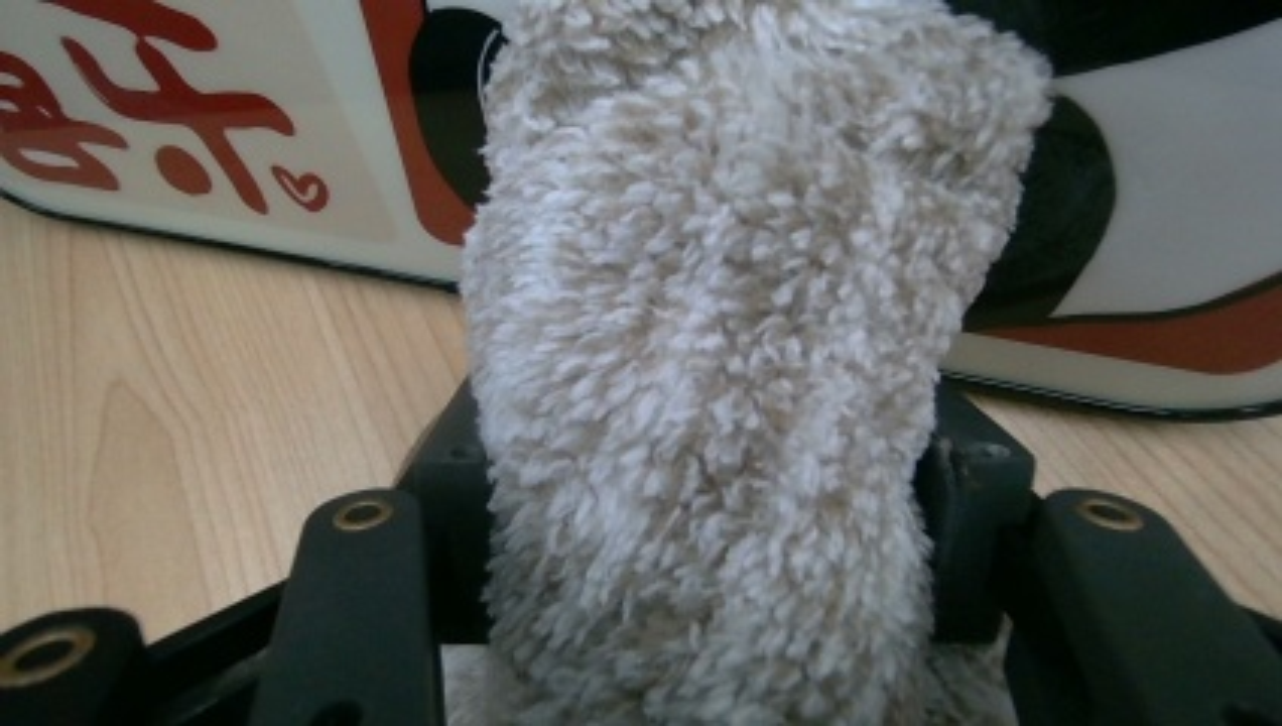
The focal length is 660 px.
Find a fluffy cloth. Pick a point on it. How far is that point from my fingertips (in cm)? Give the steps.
Where the fingertips would meet: at (691, 400), depth ~ 11.2 cm
Fluffy cloth: at (760, 155), depth ~ 6.9 cm
Ahead = object depth - fingertip depth = 6.9 - 11.2 = -4.3 cm
Right of the fingertips ~ 0.4 cm
Down from the fingertips ~ -2.8 cm
Total distance = sqrt(ahead**2 + right**2 + down**2) = sqrt((-4.3)**2 + 0.4**2 + (-2.8)**2) = 5.1 cm
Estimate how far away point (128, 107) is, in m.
0.128
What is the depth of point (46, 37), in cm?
12.1
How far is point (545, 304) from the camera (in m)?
0.073
